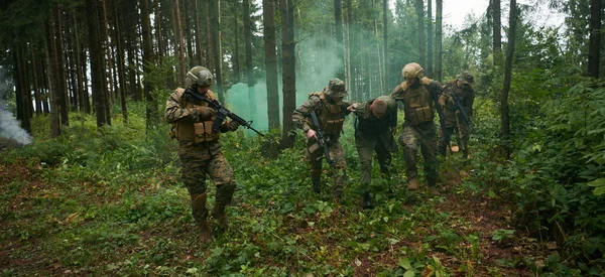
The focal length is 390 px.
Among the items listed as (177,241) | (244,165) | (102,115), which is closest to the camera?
(177,241)

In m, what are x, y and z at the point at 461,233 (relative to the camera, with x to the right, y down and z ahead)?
(1.97, 1.17, 4.84)

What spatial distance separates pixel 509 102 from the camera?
28.7 ft

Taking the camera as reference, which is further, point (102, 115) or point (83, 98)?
point (83, 98)

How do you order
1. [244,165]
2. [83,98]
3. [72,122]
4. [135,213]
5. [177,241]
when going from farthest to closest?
[83,98]
[72,122]
[244,165]
[135,213]
[177,241]

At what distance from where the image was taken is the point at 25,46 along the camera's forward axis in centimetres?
1728

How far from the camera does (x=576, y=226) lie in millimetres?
4105

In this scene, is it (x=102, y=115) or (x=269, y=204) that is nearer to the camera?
(x=269, y=204)

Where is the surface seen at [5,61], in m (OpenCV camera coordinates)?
(-18.94, -4.89, 24.92)

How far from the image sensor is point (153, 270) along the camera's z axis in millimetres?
4559

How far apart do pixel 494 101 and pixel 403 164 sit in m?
3.60

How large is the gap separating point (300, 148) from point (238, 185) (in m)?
2.50

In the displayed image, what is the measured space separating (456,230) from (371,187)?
162 cm

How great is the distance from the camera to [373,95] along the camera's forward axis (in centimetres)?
4291

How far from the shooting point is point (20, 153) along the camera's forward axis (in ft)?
39.3

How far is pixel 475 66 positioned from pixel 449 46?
67.9 ft

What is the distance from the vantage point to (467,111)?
9469 millimetres

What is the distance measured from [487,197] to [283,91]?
5.48 metres

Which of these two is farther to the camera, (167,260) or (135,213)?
(135,213)

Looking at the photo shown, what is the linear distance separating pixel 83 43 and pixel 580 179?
28458mm

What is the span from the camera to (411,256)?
4.17m

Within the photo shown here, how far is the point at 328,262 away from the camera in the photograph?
4.33m

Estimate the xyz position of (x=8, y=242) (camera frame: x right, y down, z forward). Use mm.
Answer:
(-4513, 1595, 6000)
